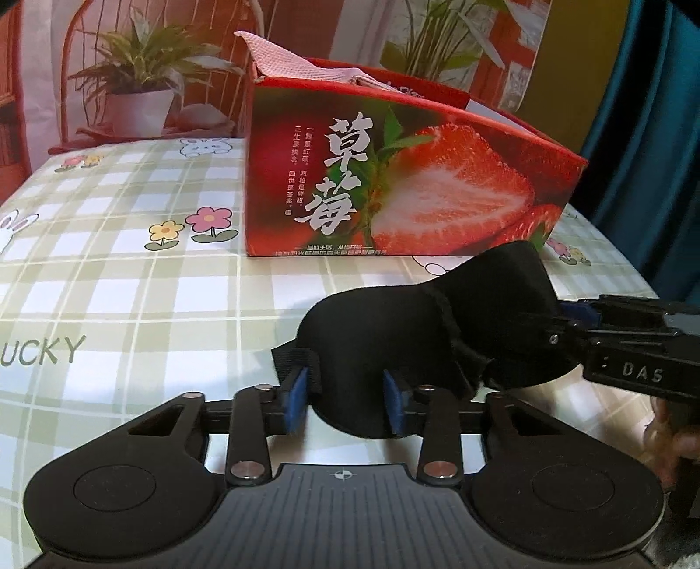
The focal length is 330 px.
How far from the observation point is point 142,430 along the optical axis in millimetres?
69

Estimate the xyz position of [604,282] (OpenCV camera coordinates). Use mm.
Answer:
(345, -20, 325)

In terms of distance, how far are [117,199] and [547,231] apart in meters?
0.43

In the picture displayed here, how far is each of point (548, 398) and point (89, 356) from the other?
29.0cm

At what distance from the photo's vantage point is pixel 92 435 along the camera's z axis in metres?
0.11

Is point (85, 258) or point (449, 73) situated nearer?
point (85, 258)

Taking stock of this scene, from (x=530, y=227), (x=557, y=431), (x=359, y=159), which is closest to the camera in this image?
(x=557, y=431)

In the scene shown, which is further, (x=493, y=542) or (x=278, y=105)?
(x=278, y=105)

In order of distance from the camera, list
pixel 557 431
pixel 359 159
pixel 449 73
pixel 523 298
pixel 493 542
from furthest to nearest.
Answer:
pixel 449 73
pixel 359 159
pixel 523 298
pixel 557 431
pixel 493 542

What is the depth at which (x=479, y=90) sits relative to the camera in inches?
19.01

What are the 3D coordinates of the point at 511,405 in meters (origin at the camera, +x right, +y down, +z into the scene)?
(0.049, 0.032, 0.082)

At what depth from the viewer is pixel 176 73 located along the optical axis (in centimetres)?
36.8

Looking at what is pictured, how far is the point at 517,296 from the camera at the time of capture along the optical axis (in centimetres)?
15.4

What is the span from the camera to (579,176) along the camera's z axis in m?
0.23

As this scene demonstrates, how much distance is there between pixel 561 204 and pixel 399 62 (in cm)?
38.9

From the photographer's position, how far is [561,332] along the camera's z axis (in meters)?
0.12

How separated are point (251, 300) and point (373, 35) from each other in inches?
19.42

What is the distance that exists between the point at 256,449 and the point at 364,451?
8.5cm

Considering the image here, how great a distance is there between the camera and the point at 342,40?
1.313 feet

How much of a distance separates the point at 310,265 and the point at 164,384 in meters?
0.13

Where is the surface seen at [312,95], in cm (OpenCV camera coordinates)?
(-1.8, -11.3, 15.5)

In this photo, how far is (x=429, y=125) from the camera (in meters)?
0.18

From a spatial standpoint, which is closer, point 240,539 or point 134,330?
point 240,539
